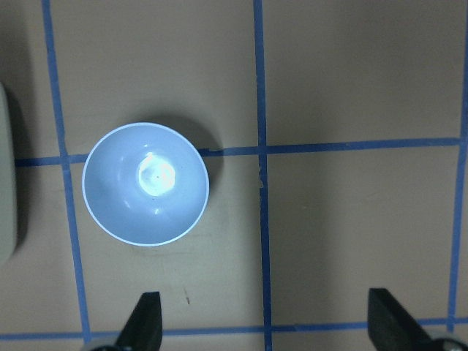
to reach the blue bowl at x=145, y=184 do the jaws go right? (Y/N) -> N.
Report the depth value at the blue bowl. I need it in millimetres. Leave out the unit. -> 413
